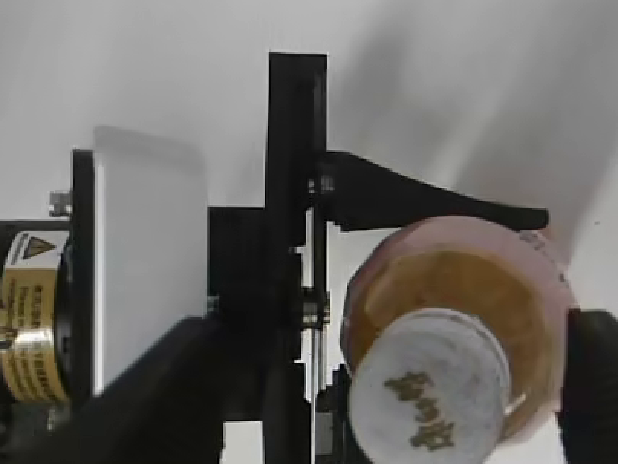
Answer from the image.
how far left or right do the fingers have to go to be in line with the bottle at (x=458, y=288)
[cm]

Right 1.3 cm

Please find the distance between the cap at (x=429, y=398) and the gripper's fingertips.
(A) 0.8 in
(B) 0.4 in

(B) 0.4 in

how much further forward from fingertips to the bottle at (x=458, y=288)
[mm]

28 mm

